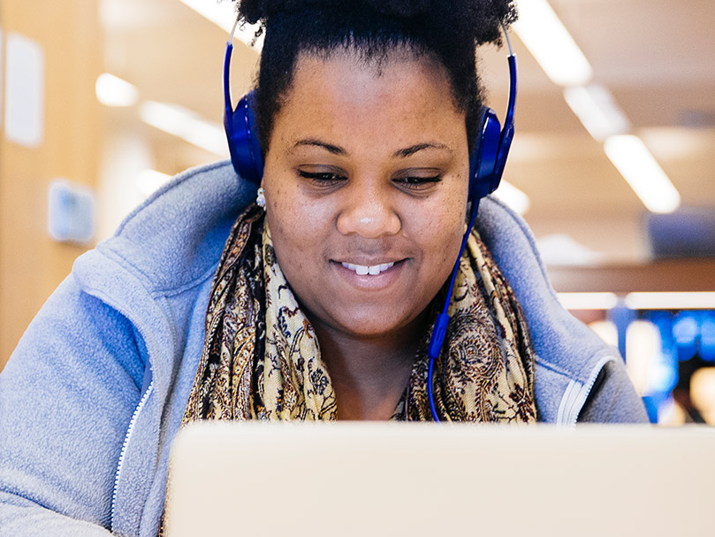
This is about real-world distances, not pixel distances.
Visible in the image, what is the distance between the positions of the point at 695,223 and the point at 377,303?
2664 millimetres

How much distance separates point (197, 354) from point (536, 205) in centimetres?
568

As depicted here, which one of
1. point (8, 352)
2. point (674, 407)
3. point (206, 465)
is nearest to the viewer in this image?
point (206, 465)

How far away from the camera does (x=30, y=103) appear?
298 cm

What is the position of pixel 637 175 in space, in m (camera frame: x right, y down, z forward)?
(1.96, -0.65, 6.86)

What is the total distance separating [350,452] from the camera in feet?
1.80

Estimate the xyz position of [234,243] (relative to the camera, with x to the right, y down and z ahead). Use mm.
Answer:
(-162, -33, 1252)

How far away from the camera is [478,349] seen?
4.21ft

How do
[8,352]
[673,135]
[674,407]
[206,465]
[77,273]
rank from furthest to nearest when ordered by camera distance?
[673,135]
[674,407]
[8,352]
[77,273]
[206,465]

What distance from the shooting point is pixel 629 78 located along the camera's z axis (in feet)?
17.0

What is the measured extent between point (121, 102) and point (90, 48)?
156 cm

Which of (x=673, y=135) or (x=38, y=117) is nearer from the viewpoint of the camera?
(x=38, y=117)

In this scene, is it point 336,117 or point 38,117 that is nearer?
point 336,117

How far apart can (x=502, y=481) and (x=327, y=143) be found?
0.62 metres

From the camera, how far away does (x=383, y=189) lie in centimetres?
111

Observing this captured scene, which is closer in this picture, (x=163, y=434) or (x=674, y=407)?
(x=163, y=434)

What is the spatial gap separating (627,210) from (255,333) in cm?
583

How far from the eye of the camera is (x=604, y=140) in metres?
6.19

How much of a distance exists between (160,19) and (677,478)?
4.18m

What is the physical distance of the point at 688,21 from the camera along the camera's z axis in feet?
15.8

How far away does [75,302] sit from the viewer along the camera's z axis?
1128 millimetres

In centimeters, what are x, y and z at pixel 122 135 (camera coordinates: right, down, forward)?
(-114, -65, 456)

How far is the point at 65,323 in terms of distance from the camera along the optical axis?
1114mm
